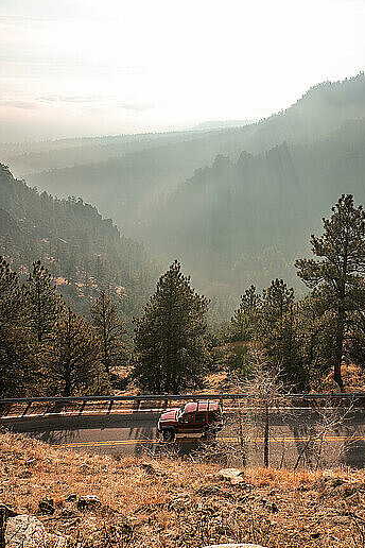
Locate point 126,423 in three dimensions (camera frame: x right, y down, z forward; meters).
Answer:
(-2.79, 7.46, 21.94)

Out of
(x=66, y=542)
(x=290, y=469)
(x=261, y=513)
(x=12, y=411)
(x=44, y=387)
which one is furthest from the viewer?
(x=44, y=387)

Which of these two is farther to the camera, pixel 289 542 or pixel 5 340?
pixel 5 340

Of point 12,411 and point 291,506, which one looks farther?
point 12,411

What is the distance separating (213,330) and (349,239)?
162ft

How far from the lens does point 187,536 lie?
9094 mm

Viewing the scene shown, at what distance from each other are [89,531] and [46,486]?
4.00 metres

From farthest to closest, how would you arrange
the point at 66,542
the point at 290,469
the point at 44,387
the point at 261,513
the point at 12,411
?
1. the point at 44,387
2. the point at 12,411
3. the point at 290,469
4. the point at 261,513
5. the point at 66,542

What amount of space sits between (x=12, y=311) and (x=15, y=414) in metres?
6.48

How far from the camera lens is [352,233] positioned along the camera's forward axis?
24840 millimetres

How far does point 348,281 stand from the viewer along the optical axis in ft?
81.6

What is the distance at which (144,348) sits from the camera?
2964cm

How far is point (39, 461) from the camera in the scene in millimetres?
15699

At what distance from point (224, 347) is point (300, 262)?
62.0 ft

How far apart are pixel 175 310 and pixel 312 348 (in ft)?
29.9

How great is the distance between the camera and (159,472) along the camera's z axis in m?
15.0

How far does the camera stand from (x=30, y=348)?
2619 cm

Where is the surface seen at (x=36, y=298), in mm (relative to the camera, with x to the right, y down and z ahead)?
(-12687, 2178, 37586)

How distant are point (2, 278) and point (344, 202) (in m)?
20.8

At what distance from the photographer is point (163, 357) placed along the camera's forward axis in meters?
29.0

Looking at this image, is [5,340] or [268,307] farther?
[268,307]

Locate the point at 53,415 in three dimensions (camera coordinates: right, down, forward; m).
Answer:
(-6.74, 7.40, 22.83)

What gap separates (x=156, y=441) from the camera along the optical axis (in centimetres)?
1982
